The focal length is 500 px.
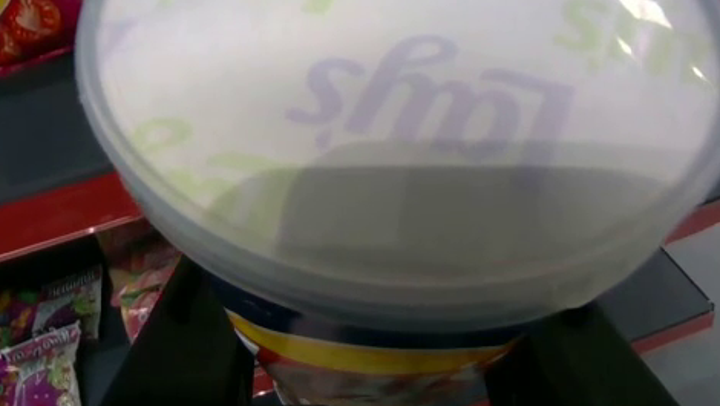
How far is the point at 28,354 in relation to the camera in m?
0.664

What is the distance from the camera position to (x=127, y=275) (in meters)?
0.749

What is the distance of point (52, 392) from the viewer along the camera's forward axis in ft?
2.088

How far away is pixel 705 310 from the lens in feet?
3.690

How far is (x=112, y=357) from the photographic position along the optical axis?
688 mm

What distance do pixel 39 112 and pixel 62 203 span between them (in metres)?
0.116

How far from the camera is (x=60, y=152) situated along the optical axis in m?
0.362

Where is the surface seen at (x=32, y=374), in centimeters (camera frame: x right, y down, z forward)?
(-44.8, 23.6, 64.6)

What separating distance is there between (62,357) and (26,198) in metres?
0.423

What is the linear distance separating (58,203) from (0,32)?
0.217 metres

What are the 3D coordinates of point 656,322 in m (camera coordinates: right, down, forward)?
(0.635, 0.257, 1.114)

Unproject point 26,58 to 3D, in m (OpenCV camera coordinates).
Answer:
(-0.320, -0.139, 0.447)

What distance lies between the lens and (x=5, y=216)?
33.8cm

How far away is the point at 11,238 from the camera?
0.343m

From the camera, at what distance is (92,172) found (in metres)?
0.344
